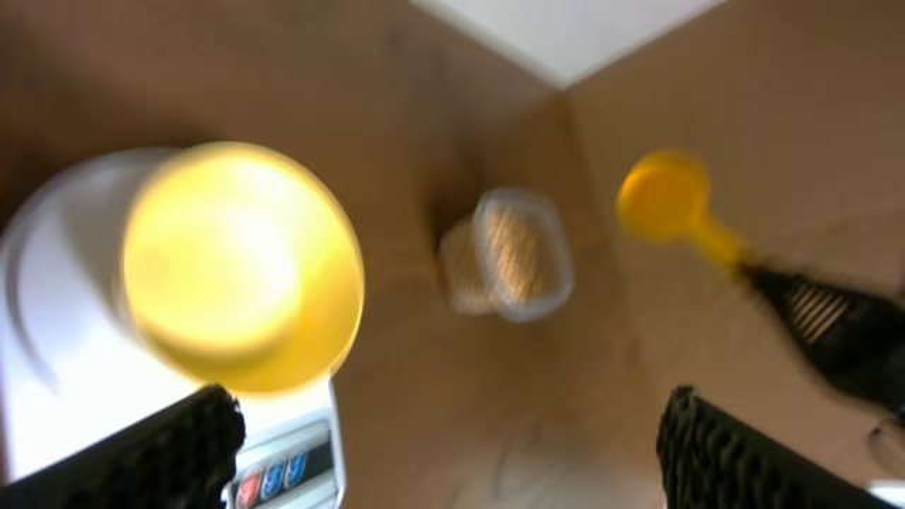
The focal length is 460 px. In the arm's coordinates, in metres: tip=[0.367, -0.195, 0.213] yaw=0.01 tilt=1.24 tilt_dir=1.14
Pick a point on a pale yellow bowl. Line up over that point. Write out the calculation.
Pale yellow bowl: at (243, 275)
Spot straight below the gripper: (89, 483)
Offset right in the image ≈ 0.018 m
Offset up in the image ≈ 0.100 m
Image right, in the arm's axes = (cos(yaw), sin(yaw)) = (cos(0.01), sin(0.01)) = (1.000, 0.010)
Image up, in the arm's axes = (-sin(yaw), cos(yaw)) = (-0.010, 1.000)
Move = offset right * image right + offset up * image up = 0.018 * (1.000, 0.010) + 0.100 * (-0.010, 1.000) = (0.017, 0.100) m
Target = tip + move = (0.367, -0.195) + (0.017, 0.100) = (0.384, -0.095) m
Length of the move = sqrt(0.017^2 + 0.100^2) = 0.101 m
Already lined up (within 0.02 m)? 0.101 >= 0.02, so no
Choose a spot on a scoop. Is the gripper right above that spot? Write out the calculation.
Scoop: at (665, 192)
Spot straight below the gripper: (89, 483)
Offset right in the image ≈ 0.254 m
Offset up in the image ≈ 0.225 m
Image right, in the arm's axes = (cos(yaw), sin(yaw)) = (cos(0.01), sin(0.01)) = (1.000, 0.010)
Image up, in the arm's axes = (-sin(yaw), cos(yaw)) = (-0.010, 1.000)
Move = offset right * image right + offset up * image up = 0.254 * (1.000, 0.010) + 0.225 * (-0.010, 1.000) = (0.252, 0.228) m
Target = tip + move = (0.367, -0.195) + (0.252, 0.228) = (0.619, 0.033) m
Length of the move = sqrt(0.252^2 + 0.228^2) = 0.340 m
Lined up (within 0.02 m)? 0.340 >= 0.02, so no
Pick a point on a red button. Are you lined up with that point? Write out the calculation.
Red button: at (252, 482)
Spot straight below the gripper: (89, 483)
Offset right in the image ≈ 0.068 m
Offset up in the image ≈ 0.006 m
Image right, in the arm's axes = (cos(yaw), sin(yaw)) = (cos(0.01), sin(0.01)) = (1.000, 0.010)
Image up, in the arm's axes = (-sin(yaw), cos(yaw)) = (-0.010, 1.000)
Move = offset right * image right + offset up * image up = 0.068 * (1.000, 0.010) + 0.006 * (-0.010, 1.000) = (0.068, 0.007) m
Target = tip + move = (0.367, -0.195) + (0.068, 0.007) = (0.435, -0.188) m
Length of the move = sqrt(0.068^2 + 0.007^2) = 0.068 m
Lined up (within 0.02 m)? 0.068 >= 0.02, so no
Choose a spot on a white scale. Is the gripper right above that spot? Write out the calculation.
White scale: at (86, 381)
Spot straight below the gripper: (89, 483)
Offset right in the image ≈ -0.026 m
Offset up in the image ≈ 0.034 m
Image right, in the arm's axes = (cos(yaw), sin(yaw)) = (cos(0.01), sin(0.01)) = (1.000, 0.010)
Image up, in the arm's axes = (-sin(yaw), cos(yaw)) = (-0.010, 1.000)
Move = offset right * image right + offset up * image up = -0.026 * (1.000, 0.010) + 0.034 * (-0.010, 1.000) = (-0.026, 0.034) m
Target = tip + move = (0.367, -0.195) + (-0.026, 0.034) = (0.341, -0.161) m
Length of the move = sqrt((-0.026)^2 + 0.034^2) = 0.043 m
Lined up (within 0.02 m)? 0.043 >= 0.02, so no
